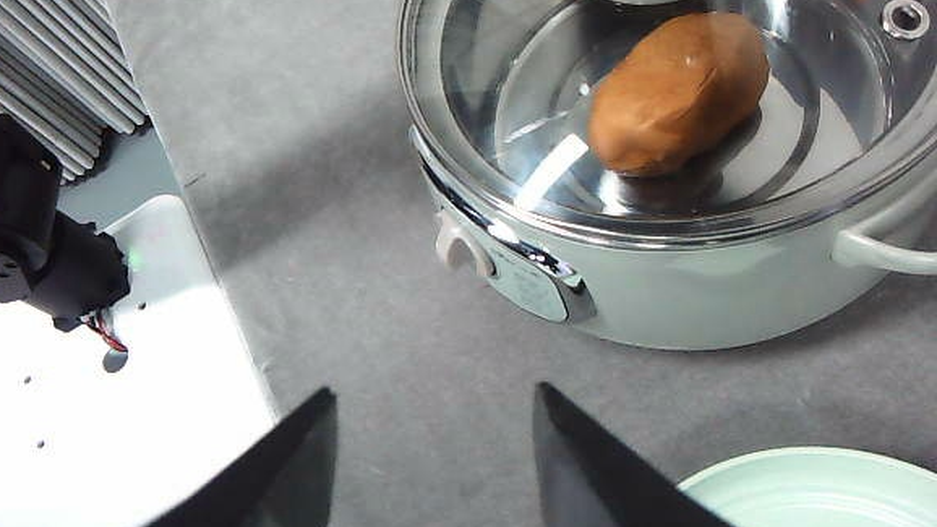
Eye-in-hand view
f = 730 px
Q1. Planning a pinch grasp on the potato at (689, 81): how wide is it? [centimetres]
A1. Approximately 6.1 cm

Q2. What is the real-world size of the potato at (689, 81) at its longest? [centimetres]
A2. Approximately 9.1 cm

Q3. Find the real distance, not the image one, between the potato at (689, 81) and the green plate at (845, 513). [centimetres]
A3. Approximately 19.9 cm

